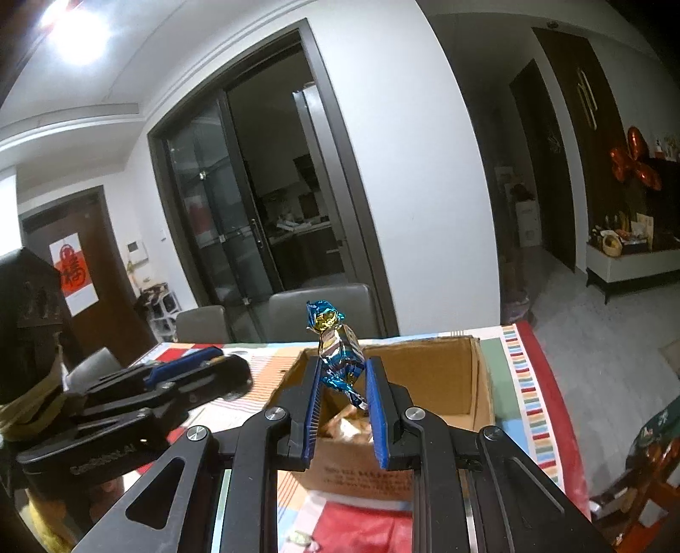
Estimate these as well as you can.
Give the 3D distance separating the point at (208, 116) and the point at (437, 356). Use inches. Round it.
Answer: 79
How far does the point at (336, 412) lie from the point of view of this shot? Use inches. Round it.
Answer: 16
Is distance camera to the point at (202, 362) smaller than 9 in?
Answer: Yes
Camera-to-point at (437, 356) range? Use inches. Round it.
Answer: 12
